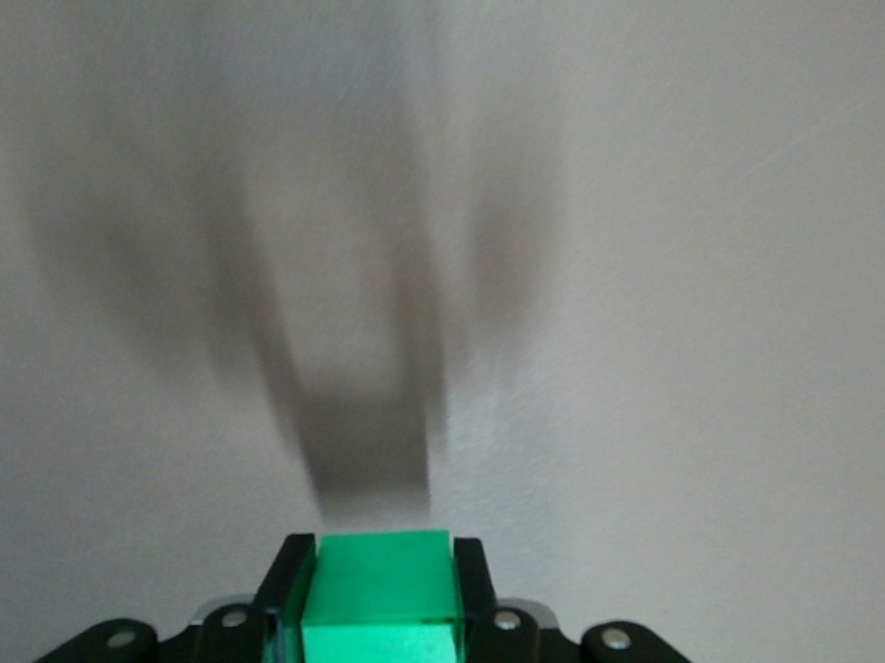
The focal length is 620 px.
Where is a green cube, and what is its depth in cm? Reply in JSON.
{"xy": [381, 619], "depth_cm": 11.9}
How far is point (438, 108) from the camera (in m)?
0.148
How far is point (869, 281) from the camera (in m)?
0.165
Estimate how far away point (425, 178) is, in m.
0.155
